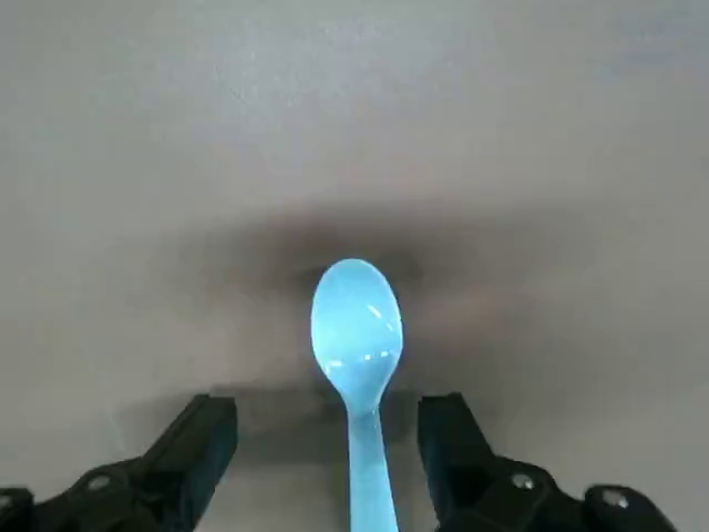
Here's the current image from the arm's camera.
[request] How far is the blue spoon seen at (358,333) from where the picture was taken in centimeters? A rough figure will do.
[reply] About 14cm.
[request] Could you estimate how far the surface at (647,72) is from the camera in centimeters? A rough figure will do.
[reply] About 14cm.
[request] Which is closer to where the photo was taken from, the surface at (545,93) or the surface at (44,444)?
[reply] The surface at (545,93).
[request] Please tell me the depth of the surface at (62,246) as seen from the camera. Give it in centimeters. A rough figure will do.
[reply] About 15cm.
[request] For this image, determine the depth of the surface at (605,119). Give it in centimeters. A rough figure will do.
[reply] About 14cm.
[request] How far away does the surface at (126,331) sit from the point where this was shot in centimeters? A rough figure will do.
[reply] About 16cm.
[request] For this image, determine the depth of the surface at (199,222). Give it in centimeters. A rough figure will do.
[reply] About 15cm.
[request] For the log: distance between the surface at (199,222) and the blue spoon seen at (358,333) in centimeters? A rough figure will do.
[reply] About 7cm.
